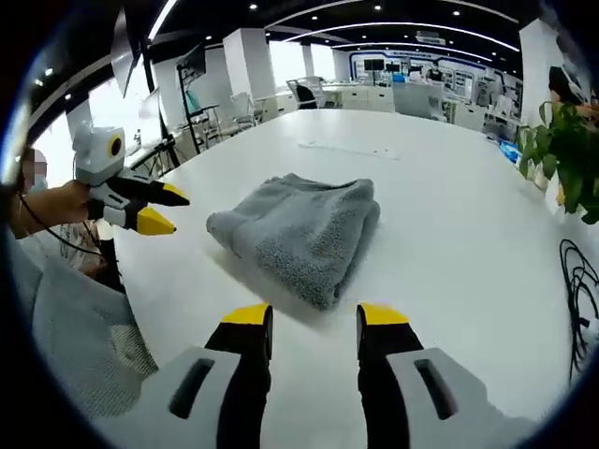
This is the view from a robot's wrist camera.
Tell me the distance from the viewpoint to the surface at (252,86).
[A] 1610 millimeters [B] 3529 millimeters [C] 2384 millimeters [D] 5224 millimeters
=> [B]
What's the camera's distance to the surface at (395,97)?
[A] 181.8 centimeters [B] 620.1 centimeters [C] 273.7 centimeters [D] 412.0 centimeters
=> [A]
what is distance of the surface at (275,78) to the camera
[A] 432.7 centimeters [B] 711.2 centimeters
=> [A]
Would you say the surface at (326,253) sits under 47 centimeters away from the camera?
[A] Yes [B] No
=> [A]
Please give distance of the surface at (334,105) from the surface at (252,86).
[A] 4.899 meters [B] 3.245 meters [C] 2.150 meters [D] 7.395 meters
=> [C]
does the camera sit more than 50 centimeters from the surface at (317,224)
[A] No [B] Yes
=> [A]
